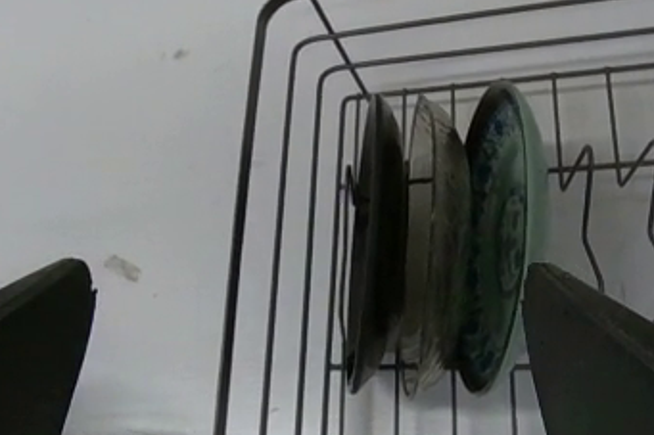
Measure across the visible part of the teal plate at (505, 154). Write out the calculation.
Real span: about 12.7 cm
Edges: (498, 377), (511, 84)
Span in the image = sqrt((511 - 498)^2 + (377 - 84)^2) = 293 px
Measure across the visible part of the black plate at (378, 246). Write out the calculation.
Real span: about 12.1 cm
Edges: (370, 373), (388, 106)
Span in the image = sqrt((388 - 370)^2 + (373 - 106)^2) = 268 px
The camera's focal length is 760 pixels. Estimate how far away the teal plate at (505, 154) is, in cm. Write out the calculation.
Distance = focal length * real span / span in the image = 760 * 12.7 / 293 = 32.9 cm
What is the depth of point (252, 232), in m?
0.490
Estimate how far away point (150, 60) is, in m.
0.576
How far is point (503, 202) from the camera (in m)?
0.322
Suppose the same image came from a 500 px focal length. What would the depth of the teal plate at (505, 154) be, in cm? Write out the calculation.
Distance = focal length * real span / span in the image = 500 * 12.7 / 293 = 21.7 cm
